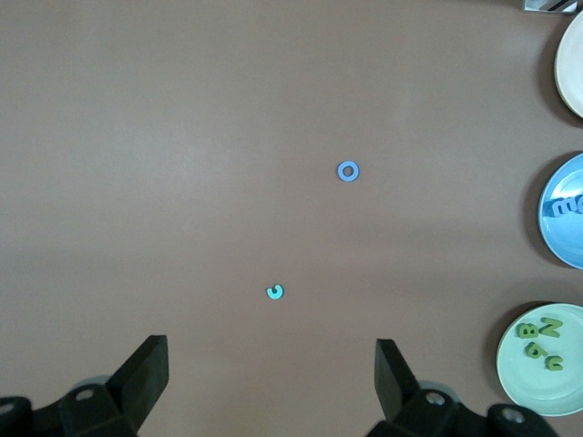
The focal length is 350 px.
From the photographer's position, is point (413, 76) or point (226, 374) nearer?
point (413, 76)

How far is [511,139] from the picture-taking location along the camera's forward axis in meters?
0.574

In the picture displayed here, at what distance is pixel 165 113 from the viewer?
22.59 inches

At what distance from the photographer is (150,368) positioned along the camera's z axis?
0.435ft

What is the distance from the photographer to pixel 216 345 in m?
0.611

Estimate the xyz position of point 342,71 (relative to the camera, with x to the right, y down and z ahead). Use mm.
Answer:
(77, -243, 566)

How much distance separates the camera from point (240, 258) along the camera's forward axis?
0.596 meters

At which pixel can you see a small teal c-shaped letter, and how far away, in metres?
(275, 291), 0.601 metres

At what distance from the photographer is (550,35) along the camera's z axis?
55.8 cm

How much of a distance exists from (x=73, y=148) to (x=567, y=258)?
833 millimetres

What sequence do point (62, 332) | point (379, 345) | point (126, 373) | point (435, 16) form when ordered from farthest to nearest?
point (62, 332), point (435, 16), point (379, 345), point (126, 373)

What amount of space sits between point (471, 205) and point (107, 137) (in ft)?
2.008

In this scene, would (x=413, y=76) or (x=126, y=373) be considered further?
(x=413, y=76)

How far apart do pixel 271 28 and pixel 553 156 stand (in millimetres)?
505

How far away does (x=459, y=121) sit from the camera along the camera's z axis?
1.876ft

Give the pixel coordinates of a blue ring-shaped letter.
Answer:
[347,171]

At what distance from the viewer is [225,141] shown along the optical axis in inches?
22.74

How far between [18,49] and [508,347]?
0.947 metres

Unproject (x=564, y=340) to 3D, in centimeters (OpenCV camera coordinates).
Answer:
(46.1, 20.3, 59.8)
